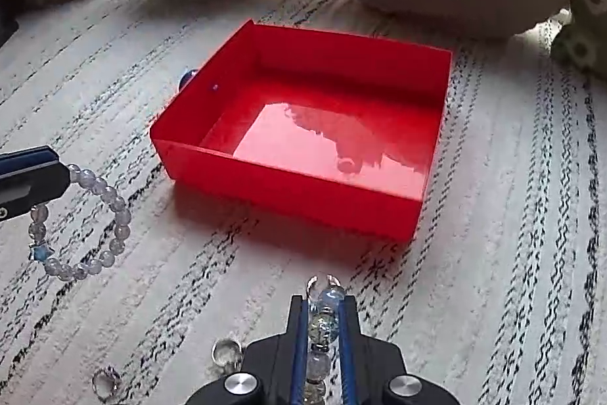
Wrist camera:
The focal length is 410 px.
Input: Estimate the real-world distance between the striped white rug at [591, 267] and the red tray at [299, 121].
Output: 27.3 cm
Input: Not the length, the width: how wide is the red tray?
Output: 21.5 cm
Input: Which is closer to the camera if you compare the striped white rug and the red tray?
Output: The striped white rug
